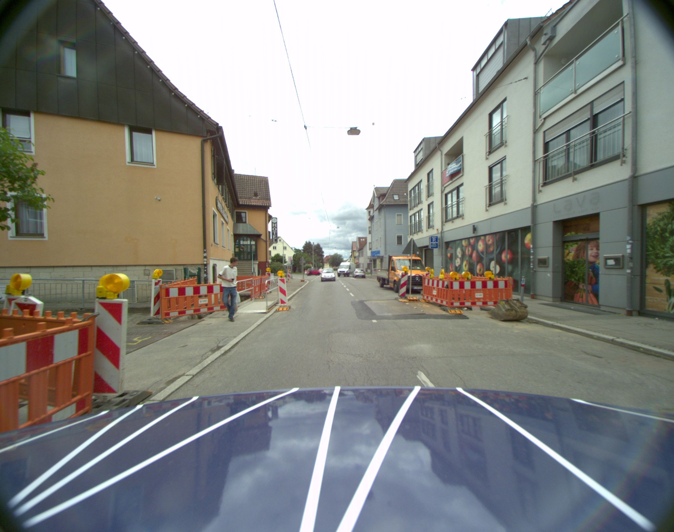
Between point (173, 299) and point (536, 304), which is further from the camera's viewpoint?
point (536, 304)

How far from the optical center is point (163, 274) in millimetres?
9019

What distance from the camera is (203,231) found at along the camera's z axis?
9287mm

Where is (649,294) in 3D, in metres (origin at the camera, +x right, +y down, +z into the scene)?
(8.32, 0.70, 6.32)

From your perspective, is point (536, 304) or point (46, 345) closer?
point (46, 345)

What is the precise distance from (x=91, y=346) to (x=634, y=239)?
1157cm

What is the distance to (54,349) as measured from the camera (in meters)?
2.29

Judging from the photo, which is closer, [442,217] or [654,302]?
[654,302]

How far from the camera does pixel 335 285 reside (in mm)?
20989

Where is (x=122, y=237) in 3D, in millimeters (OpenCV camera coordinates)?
(-7796, -1122, 8538)

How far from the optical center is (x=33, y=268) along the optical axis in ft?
25.6

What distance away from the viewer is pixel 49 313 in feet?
23.7

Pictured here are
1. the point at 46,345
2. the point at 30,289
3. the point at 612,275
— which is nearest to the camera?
the point at 46,345

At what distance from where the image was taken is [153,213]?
885cm

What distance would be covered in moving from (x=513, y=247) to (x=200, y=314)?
43.6ft

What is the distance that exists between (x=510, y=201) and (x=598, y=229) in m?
3.88

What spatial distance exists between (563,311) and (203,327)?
38.5 ft

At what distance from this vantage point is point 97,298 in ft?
25.3

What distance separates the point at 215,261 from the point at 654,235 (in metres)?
14.6

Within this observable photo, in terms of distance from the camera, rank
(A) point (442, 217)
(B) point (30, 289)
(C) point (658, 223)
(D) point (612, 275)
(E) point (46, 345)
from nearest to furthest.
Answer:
(E) point (46, 345)
(C) point (658, 223)
(D) point (612, 275)
(B) point (30, 289)
(A) point (442, 217)

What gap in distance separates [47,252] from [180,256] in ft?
12.5

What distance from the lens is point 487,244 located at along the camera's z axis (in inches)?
514

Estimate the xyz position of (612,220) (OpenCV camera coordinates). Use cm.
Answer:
(813, -143, 701)
